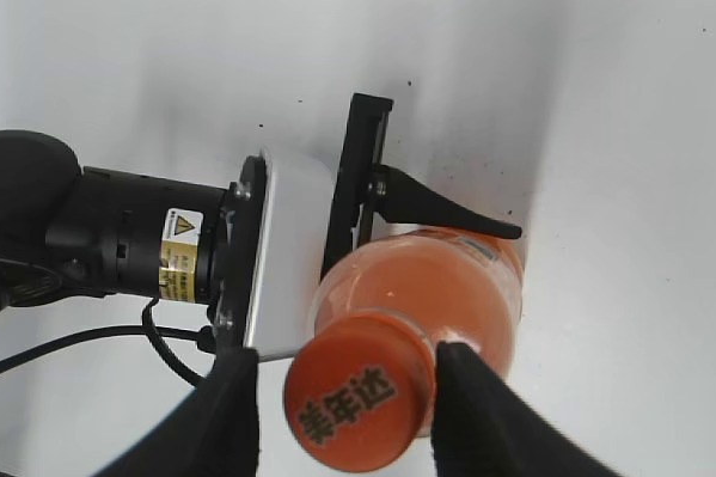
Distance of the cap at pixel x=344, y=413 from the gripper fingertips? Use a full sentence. Right now, the cap at pixel x=344, y=413 is 0.9 centimeters from the gripper tips.
